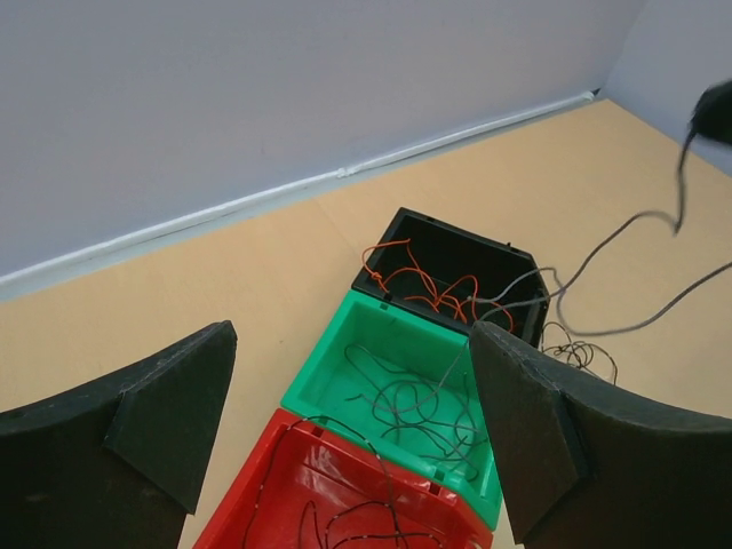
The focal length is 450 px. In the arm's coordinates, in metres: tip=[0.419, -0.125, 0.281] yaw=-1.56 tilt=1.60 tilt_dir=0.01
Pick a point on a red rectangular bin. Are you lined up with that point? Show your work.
Red rectangular bin: at (318, 475)
Going straight down, the gripper lands at: (340, 520)
Gap right in the image ≈ -0.019 m
Gap up in the image ≈ 0.032 m
Image right, in the arm's axes = (cos(yaw), sin(yaw)) = (cos(-1.56), sin(-1.56)) = (0.011, -1.000)
Image up, in the arm's axes = (-sin(yaw), cos(yaw)) = (1.000, 0.011)
Move = gap right × image right + gap up × image up = -0.019 × (0.011, -1.000) + 0.032 × (1.000, 0.011) = (0.032, 0.019) m
Goal = tip + move = (0.419, -0.125) + (0.032, 0.019) = (0.451, -0.106) m
Length of the move = √(0.032² + 0.019²) = 0.037 m
Lined up (within 0.02 m)? 0.037 ≥ 0.02, so no
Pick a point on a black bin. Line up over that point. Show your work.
Black bin: at (448, 252)
Going straight down, the gripper lands at: (340, 520)
Gap right in the image ≈ 0.103 m
Gap up in the image ≈ 0.241 m
Image right, in the arm's axes = (cos(yaw), sin(yaw)) = (cos(-1.56), sin(-1.56)) = (0.011, -1.000)
Image up, in the arm's axes = (-sin(yaw), cos(yaw)) = (1.000, 0.011)
Move = gap right × image right + gap up × image up = 0.103 × (0.011, -1.000) + 0.241 × (1.000, 0.011) = (0.242, -0.100) m
Goal = tip + move = (0.419, -0.125) + (0.242, -0.100) = (0.661, -0.225) m
Length of the move = √(0.242² + (-0.100)²) = 0.262 m
Lined up to begin with (within 0.02 m)? 0.262 ≥ 0.02, so no
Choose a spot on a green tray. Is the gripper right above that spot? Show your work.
Green tray: at (341, 378)
Going straight down, the gripper lands at: (340, 520)
Gap right in the image ≈ -0.003 m
Gap up in the image ≈ 0.117 m
Image right, in the arm's axes = (cos(yaw), sin(yaw)) = (cos(-1.56), sin(-1.56)) = (0.011, -1.000)
Image up, in the arm's axes = (-sin(yaw), cos(yaw)) = (1.000, 0.011)
Move = gap right × image right + gap up × image up = -0.003 × (0.011, -1.000) + 0.117 × (1.000, 0.011) = (0.117, 0.004) m
Goal = tip + move = (0.419, -0.125) + (0.117, 0.004) = (0.536, -0.121) m
Length of the move = √(0.117² + 0.004²) = 0.117 m
Lined up (within 0.02 m)? 0.117 ≥ 0.02, so no
